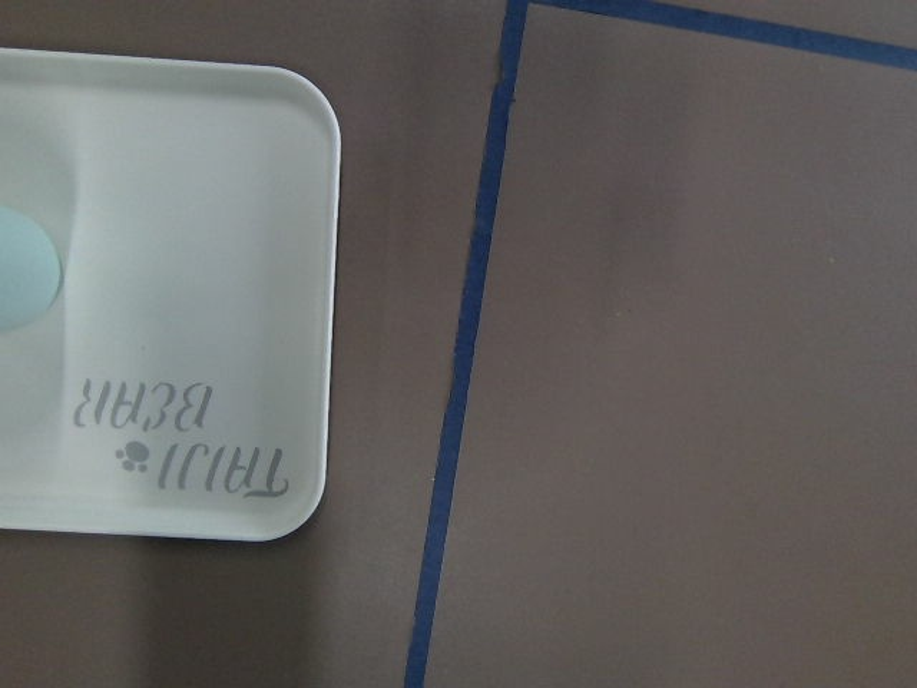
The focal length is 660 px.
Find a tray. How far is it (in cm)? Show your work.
Location: (186, 217)
Edges: (152, 535), (172, 60)
Size in pixels = sqrt((172 - 152)**2 + (535 - 60)**2) = 475 px
Physical size ~ 22.9 cm
Distance = focal length * physical size / size in pixels = 660 * 22.9 / 475 = 31.8 cm
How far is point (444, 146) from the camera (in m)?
0.322
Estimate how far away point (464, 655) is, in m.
0.347
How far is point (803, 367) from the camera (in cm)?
34.1
